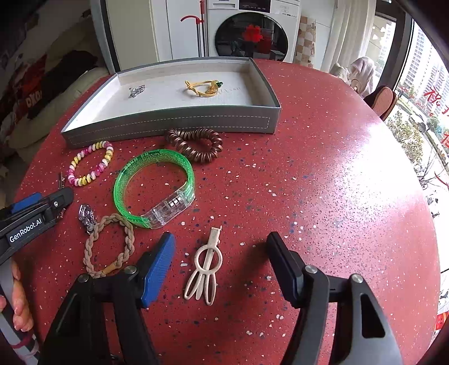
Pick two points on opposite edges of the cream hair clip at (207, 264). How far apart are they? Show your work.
True size ≈ 1.9 cm
Opposite edges: (193, 261), (220, 267)
Size in pixels = √((220 − 193)² + (267 − 261)²) = 28 px
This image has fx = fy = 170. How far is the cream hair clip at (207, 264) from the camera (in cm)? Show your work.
Depth = focal length × true size / size in pixels = 170 × 1.9 / 28 = 11.5 cm
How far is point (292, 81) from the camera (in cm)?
28.5
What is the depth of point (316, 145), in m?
0.181
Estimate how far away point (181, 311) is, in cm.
9.8
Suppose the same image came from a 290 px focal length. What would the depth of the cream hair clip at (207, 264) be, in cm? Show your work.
Depth = focal length × true size / size in pixels = 290 × 1.9 / 28 = 19.7 cm
